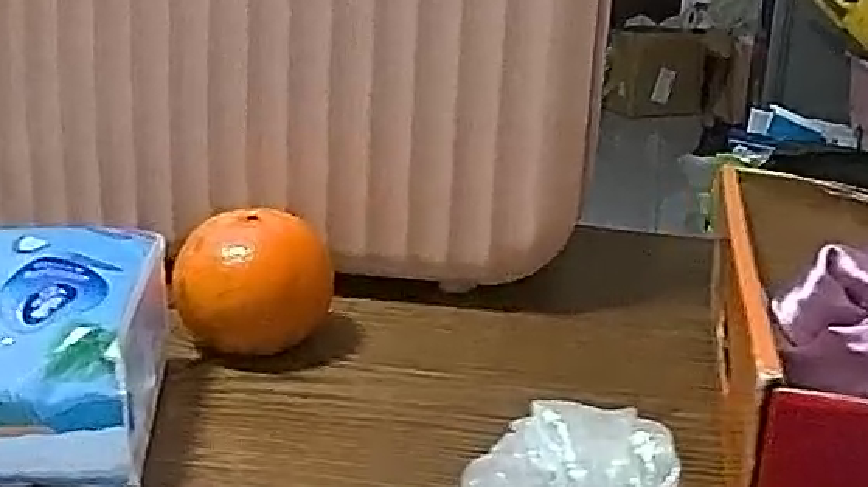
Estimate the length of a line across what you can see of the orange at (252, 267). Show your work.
Real span ≈ 5.6 cm
Endpoints: (252, 210), (252, 355)
Span in the image = 355 - 210 = 145 px
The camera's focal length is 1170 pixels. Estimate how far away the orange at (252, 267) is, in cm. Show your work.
Depth = focal length * real span / span in the image = 1170 * 5.6 / 145 = 45.2 cm
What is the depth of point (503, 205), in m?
0.484
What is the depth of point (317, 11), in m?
0.447
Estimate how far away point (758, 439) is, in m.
0.303
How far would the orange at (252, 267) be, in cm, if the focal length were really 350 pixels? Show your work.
Depth = focal length * real span / span in the image = 350 * 5.6 / 145 = 13.5 cm
